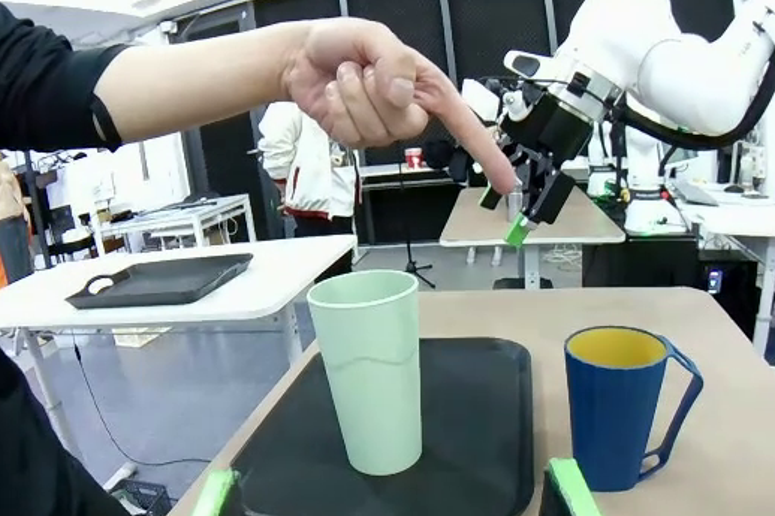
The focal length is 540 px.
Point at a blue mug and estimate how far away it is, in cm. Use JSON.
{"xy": [630, 391], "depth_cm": 35.0}
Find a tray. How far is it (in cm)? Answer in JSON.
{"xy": [181, 281], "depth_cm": 110.5}
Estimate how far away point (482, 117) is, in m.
0.53
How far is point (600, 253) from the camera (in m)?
1.86
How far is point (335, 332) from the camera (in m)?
0.40
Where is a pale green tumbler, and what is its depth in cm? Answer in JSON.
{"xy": [365, 313], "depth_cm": 38.3}
